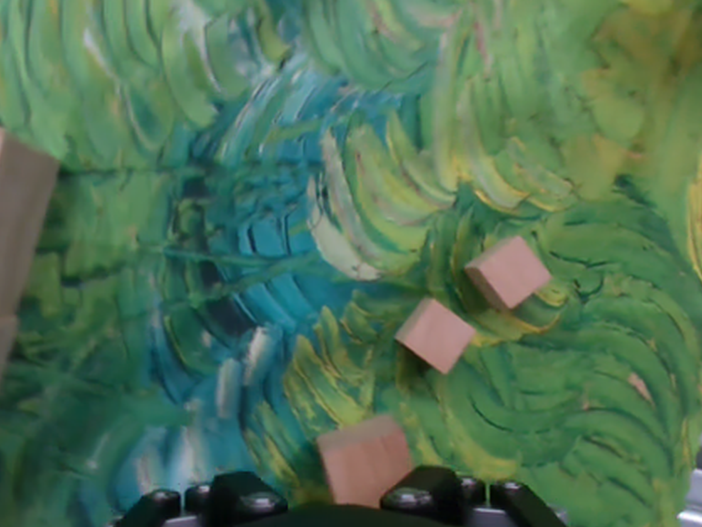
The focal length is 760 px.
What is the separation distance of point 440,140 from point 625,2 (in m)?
0.093

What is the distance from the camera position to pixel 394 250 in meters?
0.289

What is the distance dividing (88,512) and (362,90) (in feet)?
0.612

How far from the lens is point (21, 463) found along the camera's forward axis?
27.4 centimetres

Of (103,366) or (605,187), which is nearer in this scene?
(103,366)

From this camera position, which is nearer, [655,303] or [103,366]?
[103,366]

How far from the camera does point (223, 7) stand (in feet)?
0.934

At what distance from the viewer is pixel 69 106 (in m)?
0.280

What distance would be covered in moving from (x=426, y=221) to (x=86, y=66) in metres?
0.139

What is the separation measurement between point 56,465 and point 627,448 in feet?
0.711

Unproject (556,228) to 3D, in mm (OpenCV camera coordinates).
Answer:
(80, -14, 298)

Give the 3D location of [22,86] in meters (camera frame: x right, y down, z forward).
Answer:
(-0.120, -0.064, 0.278)

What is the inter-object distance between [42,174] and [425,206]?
0.453ft

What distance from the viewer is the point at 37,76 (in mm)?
279

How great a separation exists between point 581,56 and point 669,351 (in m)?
0.121

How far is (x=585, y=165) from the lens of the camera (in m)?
0.299

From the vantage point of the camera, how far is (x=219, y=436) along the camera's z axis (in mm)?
281

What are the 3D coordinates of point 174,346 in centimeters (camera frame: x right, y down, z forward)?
(-6.5, 3.1, 28.0)

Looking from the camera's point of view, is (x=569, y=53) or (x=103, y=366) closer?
(x=103, y=366)

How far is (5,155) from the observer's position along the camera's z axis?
0.226 metres

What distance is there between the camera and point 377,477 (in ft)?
0.863
